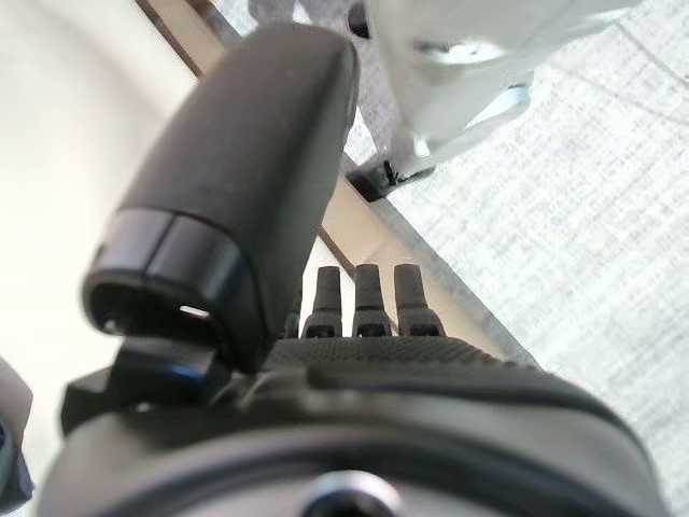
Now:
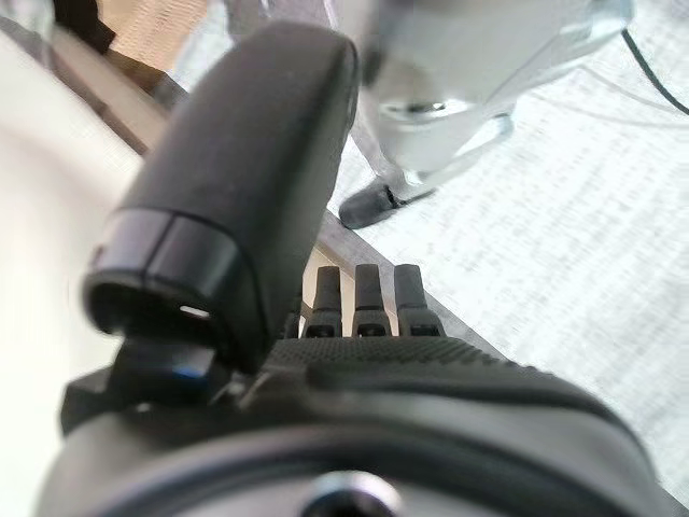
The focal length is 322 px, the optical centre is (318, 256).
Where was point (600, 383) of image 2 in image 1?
[611, 383]
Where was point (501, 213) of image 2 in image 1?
[541, 200]
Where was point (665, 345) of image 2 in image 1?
[683, 353]
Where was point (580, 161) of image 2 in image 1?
[630, 156]
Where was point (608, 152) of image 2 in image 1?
[659, 151]
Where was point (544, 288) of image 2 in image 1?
[572, 281]
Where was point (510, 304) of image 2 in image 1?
[535, 294]
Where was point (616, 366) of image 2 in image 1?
[630, 368]
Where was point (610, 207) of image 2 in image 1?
[652, 208]
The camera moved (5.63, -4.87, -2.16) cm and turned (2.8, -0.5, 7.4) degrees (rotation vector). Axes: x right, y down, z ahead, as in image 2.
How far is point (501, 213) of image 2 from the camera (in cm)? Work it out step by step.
Same point in image 1: (541, 200)
Lens distortion: small
With the camera's turn undone = (541, 200) rotated by (-2.8, 0.5, -7.4) degrees = (535, 188)
Disparity in x = 535 - 501 = 34 px
Pixels from centre = 535 - 318 = 217 px
Depth = (focal length · move right - pixels from centre · move ahead) / disparity = (322 · 5.63 - 217 · (-2.16)) / 34 = (1812.86 - (-468.72)) / 34 = 2281.58 / 34 = 67.1 cm
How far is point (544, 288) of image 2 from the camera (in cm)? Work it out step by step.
Same point in image 1: (572, 281)
Lens distortion: small
With the camera's turn undone = (572, 281) rotated by (-2.8, 0.5, -7.4) degrees = (579, 264)
Disparity in x = 579 - 544 = 35 px
Pixels from centre = 579 - 318 = 261 px
Depth = (focal length · move right - pixels from centre · move ahead) / disparity = (322 · 5.63 - 261 · (-2.16)) / 35 = (1812.86 - (-563.76)) / 35 = 2376.62 / 35 = 67.9 cm
